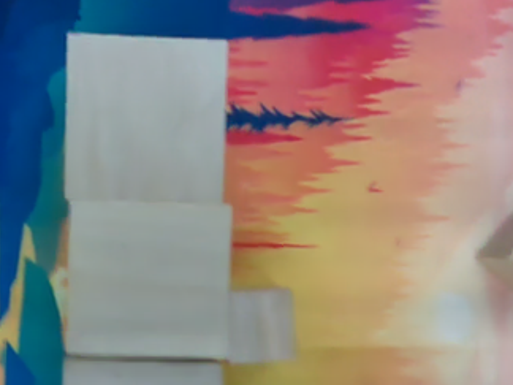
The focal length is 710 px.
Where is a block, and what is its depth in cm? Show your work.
Pixel: (148, 81)
Endpoints: (143, 200), (148, 37)
Size in pixels = √((148 - 143)² + (200 - 37)²) = 163 px
True size ≈ 5.9 cm
Distance = focal length × true size / size in pixels = 710 × 5.9 / 163 = 25.7 cm
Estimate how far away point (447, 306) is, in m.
0.333
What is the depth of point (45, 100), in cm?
31.6
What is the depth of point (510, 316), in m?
0.335
